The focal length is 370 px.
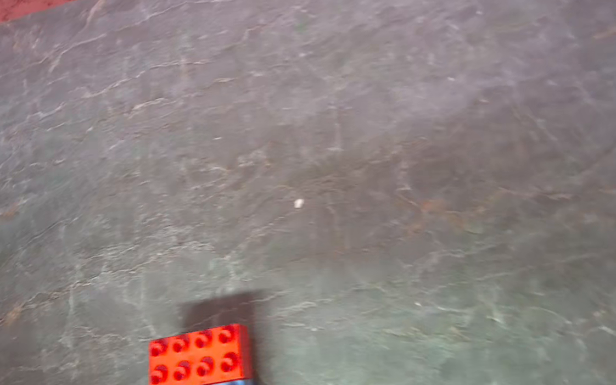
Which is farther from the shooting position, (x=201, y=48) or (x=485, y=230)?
(x=201, y=48)

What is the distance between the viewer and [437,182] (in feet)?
0.913

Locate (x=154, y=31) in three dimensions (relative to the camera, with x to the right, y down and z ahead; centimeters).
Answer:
(-16.3, -15.6, 39.8)

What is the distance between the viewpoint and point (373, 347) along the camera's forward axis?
0.795 feet

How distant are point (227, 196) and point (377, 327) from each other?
15.3 cm

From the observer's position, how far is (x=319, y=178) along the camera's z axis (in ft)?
0.975

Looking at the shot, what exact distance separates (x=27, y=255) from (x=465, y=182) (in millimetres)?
381

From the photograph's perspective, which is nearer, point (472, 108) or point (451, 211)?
point (451, 211)

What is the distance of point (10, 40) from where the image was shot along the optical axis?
17.49 inches

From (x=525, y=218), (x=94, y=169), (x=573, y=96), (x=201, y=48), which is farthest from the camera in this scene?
(x=201, y=48)

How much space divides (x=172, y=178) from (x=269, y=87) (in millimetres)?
116

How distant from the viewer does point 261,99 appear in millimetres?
338

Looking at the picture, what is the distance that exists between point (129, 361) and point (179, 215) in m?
0.115

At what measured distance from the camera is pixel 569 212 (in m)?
0.254

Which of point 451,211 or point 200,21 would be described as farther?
point 200,21

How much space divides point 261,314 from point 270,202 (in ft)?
0.272

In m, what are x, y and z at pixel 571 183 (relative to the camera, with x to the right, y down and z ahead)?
(0.175, -0.004, 0.261)

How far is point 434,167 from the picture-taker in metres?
0.283

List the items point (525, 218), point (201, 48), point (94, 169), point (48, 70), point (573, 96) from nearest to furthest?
point (525, 218) < point (573, 96) < point (94, 169) < point (201, 48) < point (48, 70)

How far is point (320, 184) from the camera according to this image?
0.295 m

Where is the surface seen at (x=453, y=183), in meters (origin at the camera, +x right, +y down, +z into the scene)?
(0.104, -0.005, 0.276)

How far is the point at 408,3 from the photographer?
34.4 centimetres

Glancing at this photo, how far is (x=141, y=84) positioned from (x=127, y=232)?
0.481ft
